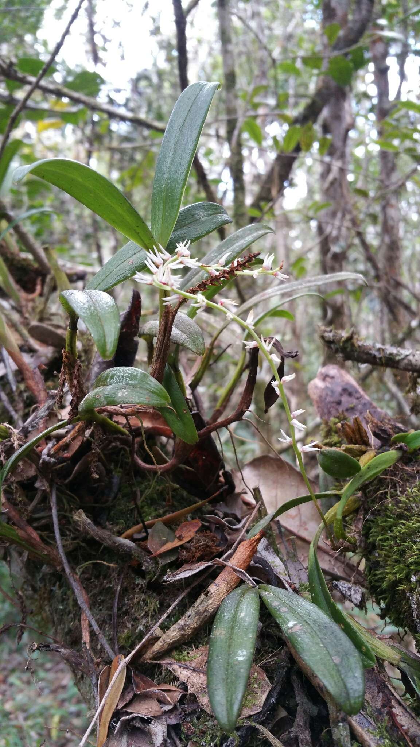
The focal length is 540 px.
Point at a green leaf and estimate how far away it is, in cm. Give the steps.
Pixel: (178, 157)
Opposite edges: (157, 240), (200, 82)
Apparent size = sqrt((200 - 157)^2 + (240 - 82)^2) = 164 px
Physical size: about 9.1 cm
Distance = focal length * physical size / apparent size = 540 * 9.1 / 164 = 30.0 cm
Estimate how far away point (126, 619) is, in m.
0.309
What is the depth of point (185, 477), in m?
0.367
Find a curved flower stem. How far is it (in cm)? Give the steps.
Pixel: (282, 393)
Opposite edges: (178, 290), (333, 543)
Apparent size = sqrt((333 - 178)^2 + (543 - 290)^2) = 297 px
Physical size: about 14.4 cm
Distance = focal length * physical size / apparent size = 540 * 14.4 / 297 = 26.2 cm
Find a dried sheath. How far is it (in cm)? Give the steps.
Pixel: (207, 601)
Opposite edges: (155, 658), (262, 531)
Apparent size = sqrt((262 - 155)^2 + (658 - 531)^2) = 166 px
Physical size: about 8.6 cm
Distance = focal length * physical size / apparent size = 540 * 8.6 / 166 = 28.0 cm
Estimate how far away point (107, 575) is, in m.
0.335
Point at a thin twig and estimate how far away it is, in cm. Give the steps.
Pixel: (74, 577)
Opposite edges: (51, 486), (111, 658)
Apparent size = sqrt((111 - 51)^2 + (658 - 486)^2) = 182 px
Physical size: about 10.6 cm
Distance = focal length * physical size / apparent size = 540 * 10.6 / 182 = 31.5 cm
